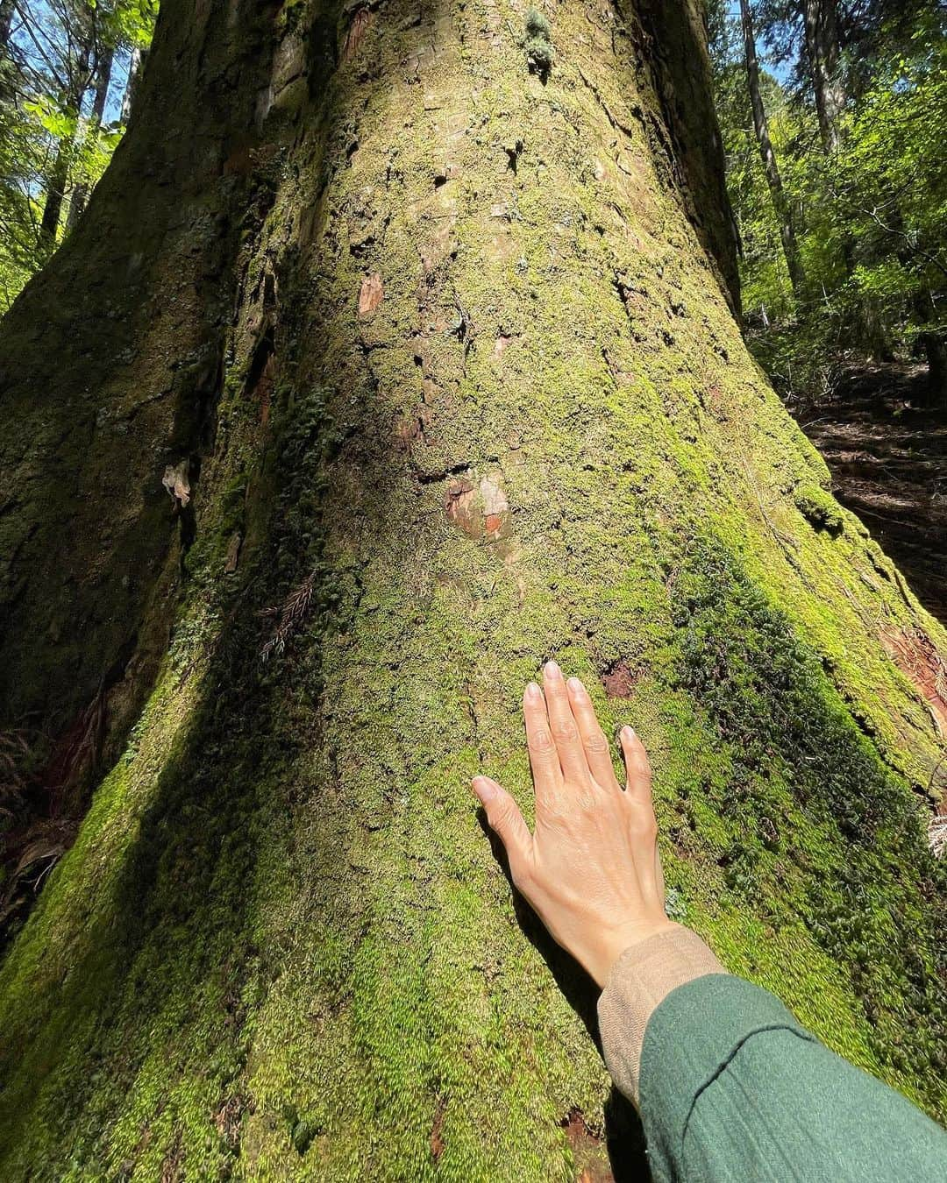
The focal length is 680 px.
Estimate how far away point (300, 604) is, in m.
0.521
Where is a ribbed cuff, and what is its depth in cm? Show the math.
Location: (645, 996)
Endpoints: (608, 1067), (683, 928)
Apparent size = sqrt((683 - 608)**2 + (1067 - 928)**2) = 158 px
Actual size ~ 8.5 cm
Depth = focal length * actual size / apparent size = 680 * 8.5 / 158 = 36.6 cm
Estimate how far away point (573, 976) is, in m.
0.386
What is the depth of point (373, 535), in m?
0.519
